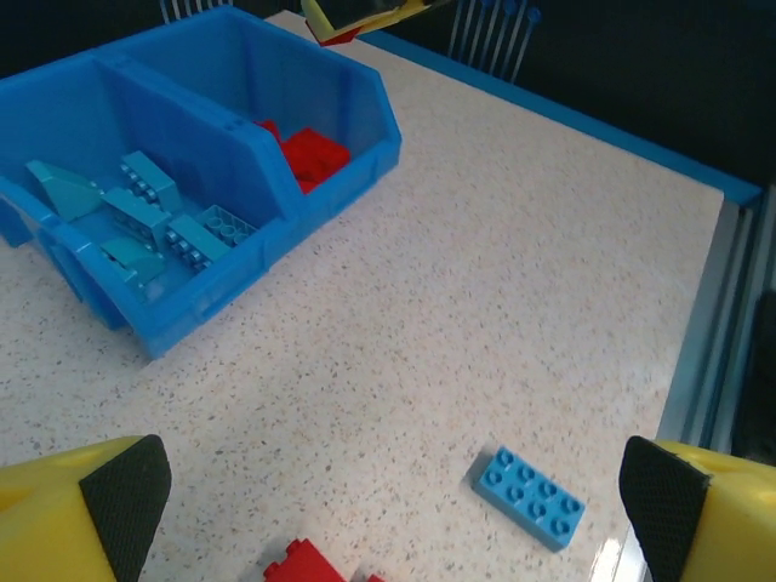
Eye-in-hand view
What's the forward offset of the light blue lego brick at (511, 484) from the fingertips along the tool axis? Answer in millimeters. 149 mm
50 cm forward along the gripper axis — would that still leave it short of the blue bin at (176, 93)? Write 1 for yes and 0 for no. 0
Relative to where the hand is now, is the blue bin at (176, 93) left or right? left
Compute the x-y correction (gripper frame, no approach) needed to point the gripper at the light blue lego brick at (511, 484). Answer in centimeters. 7.6 cm to the right and 17.8 cm down
